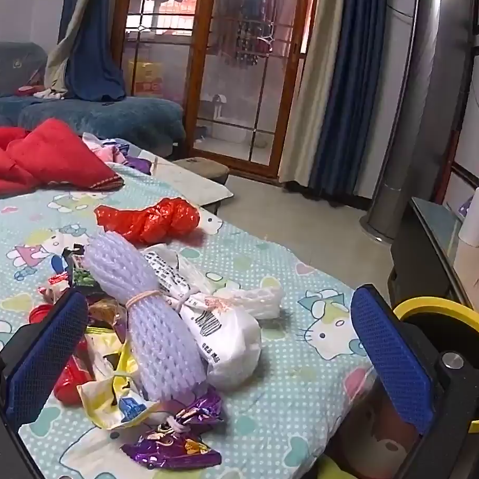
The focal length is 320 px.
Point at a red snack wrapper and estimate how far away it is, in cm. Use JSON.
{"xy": [173, 217], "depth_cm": 42.9}
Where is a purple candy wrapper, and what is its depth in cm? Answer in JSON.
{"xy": [173, 445], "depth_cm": 17.3}
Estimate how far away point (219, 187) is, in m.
1.05
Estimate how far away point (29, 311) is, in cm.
27.4
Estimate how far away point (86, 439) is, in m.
0.17
